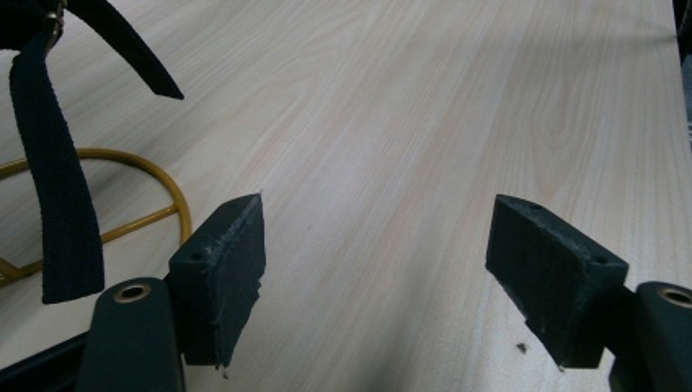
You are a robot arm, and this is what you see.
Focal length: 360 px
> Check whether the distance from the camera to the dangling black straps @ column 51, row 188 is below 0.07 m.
No
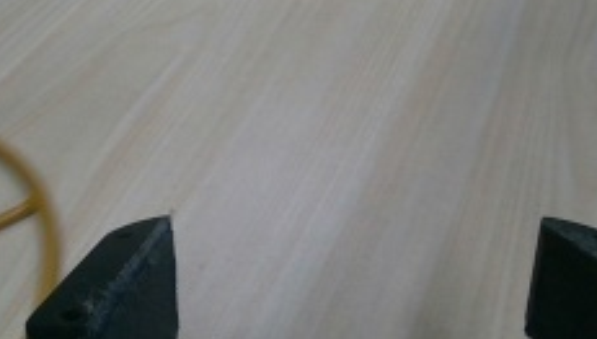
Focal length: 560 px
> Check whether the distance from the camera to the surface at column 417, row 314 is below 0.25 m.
Yes
